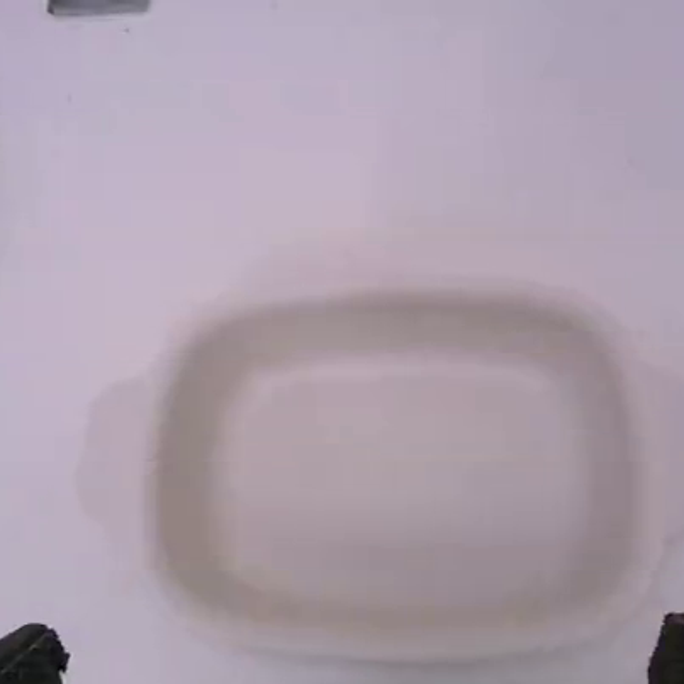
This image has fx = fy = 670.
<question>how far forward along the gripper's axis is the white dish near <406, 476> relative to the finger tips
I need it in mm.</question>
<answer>170</answer>
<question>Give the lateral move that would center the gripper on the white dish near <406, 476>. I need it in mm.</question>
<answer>right by 20</answer>
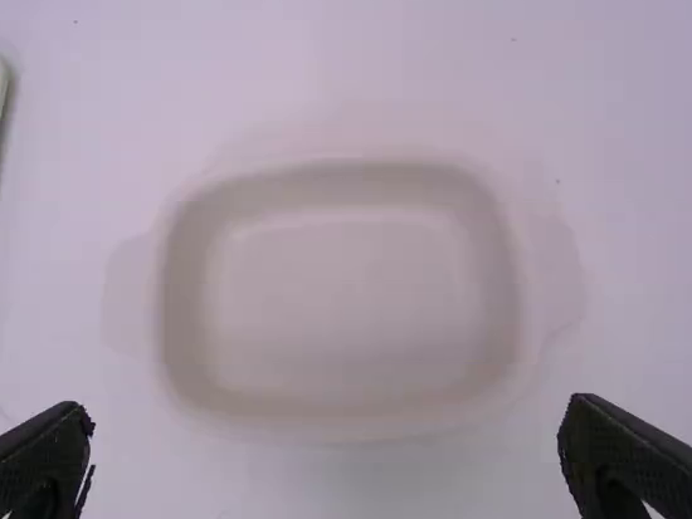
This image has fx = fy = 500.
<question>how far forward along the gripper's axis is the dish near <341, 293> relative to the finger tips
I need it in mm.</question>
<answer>169</answer>
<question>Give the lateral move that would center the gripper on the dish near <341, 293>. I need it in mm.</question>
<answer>right by 9</answer>
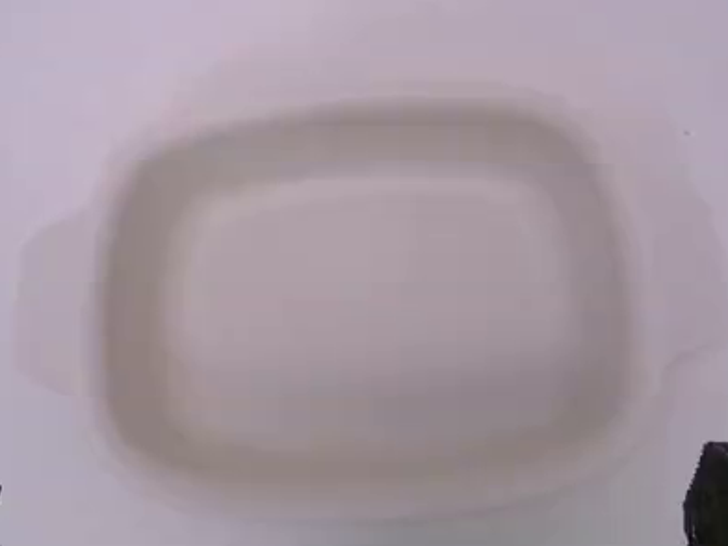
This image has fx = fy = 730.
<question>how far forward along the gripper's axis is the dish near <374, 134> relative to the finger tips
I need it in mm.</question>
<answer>197</answer>
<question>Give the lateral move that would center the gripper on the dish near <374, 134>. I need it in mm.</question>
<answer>right by 12</answer>
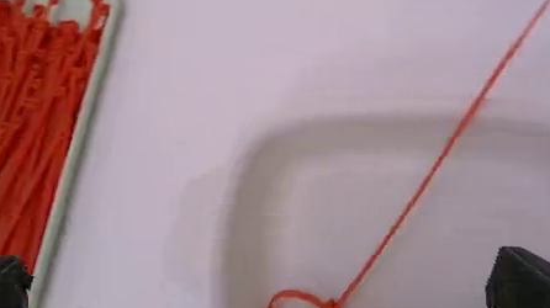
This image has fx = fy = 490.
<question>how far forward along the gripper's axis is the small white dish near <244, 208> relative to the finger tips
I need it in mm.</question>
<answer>139</answer>
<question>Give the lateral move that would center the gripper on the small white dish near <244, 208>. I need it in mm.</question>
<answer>left by 8</answer>
